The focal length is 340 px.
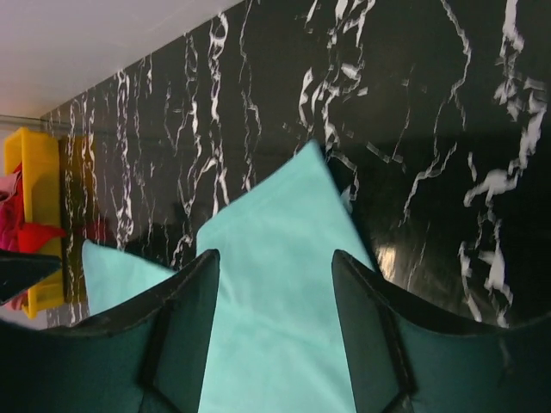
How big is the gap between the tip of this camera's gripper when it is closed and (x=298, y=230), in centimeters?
8.5

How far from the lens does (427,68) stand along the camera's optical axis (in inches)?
6.61

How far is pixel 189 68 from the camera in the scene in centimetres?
32.3

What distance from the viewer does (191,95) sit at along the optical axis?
0.322 metres

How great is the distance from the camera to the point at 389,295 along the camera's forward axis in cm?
9.0

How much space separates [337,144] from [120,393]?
17.7 centimetres

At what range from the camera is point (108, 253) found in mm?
492

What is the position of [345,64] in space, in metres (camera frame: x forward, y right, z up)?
(0.201, 0.040, 0.087)

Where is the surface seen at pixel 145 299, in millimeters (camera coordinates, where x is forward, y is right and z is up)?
(89, -35, -24)

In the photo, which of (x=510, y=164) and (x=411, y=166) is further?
(x=411, y=166)

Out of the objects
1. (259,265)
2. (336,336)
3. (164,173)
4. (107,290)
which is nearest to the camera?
(336,336)

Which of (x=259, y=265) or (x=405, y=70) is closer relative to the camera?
(x=405, y=70)

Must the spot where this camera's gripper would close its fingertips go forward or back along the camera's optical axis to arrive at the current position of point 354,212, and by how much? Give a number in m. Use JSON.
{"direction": "forward", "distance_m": 0.052}

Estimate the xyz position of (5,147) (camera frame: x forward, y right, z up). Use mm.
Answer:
(784, -644, 148)

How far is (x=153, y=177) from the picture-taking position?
38.5cm

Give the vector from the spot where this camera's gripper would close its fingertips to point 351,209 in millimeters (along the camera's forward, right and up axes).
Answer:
(53, 45, 20)

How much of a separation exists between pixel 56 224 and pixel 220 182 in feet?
1.804

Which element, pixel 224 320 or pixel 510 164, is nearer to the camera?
pixel 510 164

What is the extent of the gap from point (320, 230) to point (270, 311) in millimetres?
82

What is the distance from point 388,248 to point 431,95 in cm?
8.2

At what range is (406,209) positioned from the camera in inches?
7.03

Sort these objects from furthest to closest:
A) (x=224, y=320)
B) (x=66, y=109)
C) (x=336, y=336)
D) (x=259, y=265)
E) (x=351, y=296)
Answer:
1. (x=66, y=109)
2. (x=224, y=320)
3. (x=259, y=265)
4. (x=336, y=336)
5. (x=351, y=296)

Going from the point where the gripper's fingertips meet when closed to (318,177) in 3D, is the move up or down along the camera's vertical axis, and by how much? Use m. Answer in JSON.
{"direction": "up", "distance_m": 0.040}

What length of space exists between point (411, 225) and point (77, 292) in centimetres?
65.8

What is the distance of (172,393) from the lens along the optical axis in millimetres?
83

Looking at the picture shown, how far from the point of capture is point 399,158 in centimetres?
18.0
